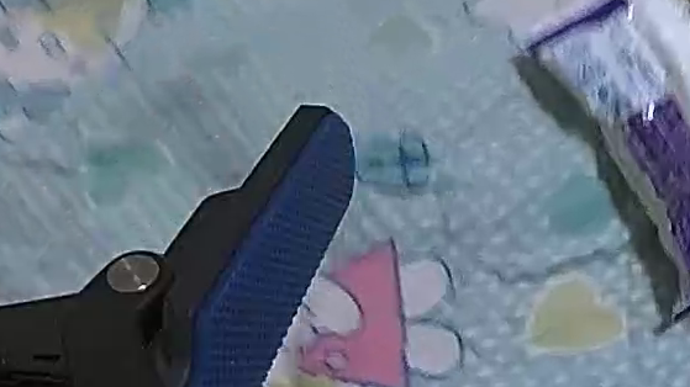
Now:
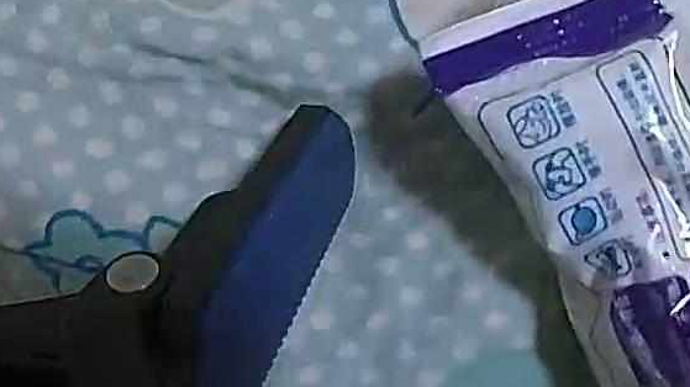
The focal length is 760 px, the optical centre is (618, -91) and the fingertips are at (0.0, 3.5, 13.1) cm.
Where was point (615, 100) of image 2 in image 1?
[610, 39]
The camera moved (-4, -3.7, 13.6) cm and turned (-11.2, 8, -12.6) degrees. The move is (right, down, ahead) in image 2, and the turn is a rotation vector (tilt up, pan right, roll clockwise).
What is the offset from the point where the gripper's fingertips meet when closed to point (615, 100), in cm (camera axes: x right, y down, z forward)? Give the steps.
Match in image 1: (610, 39)
Lens distortion: small
With the camera's turn undone = (610, 39) rotated by (11.2, -8, 12.6) degrees = (492, -126)
Parallax in y = -126 - 100 = -226 px
Pixels from centre = -126 - (-91) = -35 px
Depth = (focal length * move down - pixels from centre * move ahead) / parallax = (760 * (-3.7) - (-35) * 13.6) / (-226) = (-2812 - (-476)) / (-226) = -2336 / (-226) = 10.3 cm
Right of the camera = (x - centre x) * depth / focal length = (615 - 618) * 10.3 / 760 = 0.0 cm
Down from the camera = (y - centre y) * depth / focal length = (100 - (-91)) * 10.3 / 760 = 2.6 cm
From the fingertips = (right, down, depth) - fingertips = (0.0, 2.6, 10.3) - (0.0, 3.5, 13.1) = (0.0, -0.9, -2.8) cm
Between the fingers? maybe
